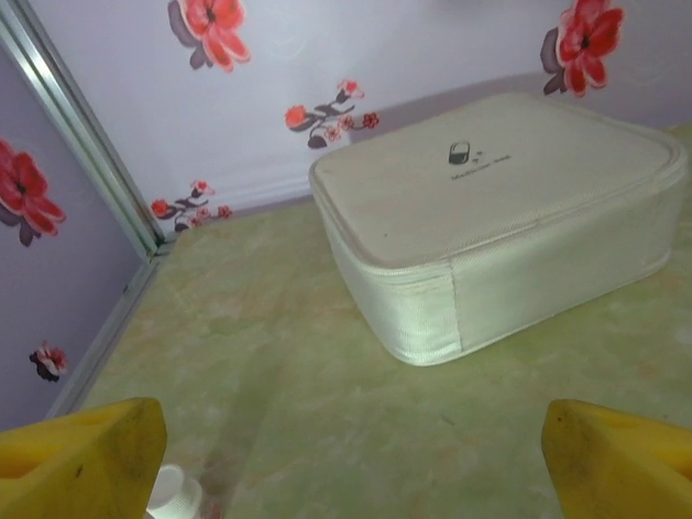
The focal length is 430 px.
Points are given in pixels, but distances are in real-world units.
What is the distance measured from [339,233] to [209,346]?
171 millimetres

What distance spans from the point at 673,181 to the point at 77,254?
0.599m

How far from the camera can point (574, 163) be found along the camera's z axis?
322 millimetres

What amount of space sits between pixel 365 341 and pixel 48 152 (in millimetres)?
442

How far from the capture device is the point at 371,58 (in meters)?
0.503

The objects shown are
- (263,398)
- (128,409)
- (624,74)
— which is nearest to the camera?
(128,409)

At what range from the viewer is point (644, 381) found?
0.270 m

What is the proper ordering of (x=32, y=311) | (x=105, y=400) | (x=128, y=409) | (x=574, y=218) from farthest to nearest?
(x=32, y=311)
(x=105, y=400)
(x=574, y=218)
(x=128, y=409)

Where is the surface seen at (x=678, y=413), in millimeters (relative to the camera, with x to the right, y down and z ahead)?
(195, 91, 250)

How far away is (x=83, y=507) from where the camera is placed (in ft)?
0.225

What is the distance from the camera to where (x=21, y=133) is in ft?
1.564

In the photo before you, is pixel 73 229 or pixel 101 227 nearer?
pixel 73 229

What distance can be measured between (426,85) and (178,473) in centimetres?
47.1

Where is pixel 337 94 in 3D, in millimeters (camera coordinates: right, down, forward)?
(-11, -202, 527)

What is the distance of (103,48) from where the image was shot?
50.4cm

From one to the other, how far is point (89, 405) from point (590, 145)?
0.470 meters

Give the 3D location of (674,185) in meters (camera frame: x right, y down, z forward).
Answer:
(0.224, -0.051, 0.291)

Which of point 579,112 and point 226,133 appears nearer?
point 579,112

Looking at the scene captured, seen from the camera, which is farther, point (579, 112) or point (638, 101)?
point (638, 101)

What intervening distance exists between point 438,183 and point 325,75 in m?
0.254

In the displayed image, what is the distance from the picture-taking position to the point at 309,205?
57.3cm

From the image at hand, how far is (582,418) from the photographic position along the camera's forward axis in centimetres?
8.0

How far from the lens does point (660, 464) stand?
2.56 inches
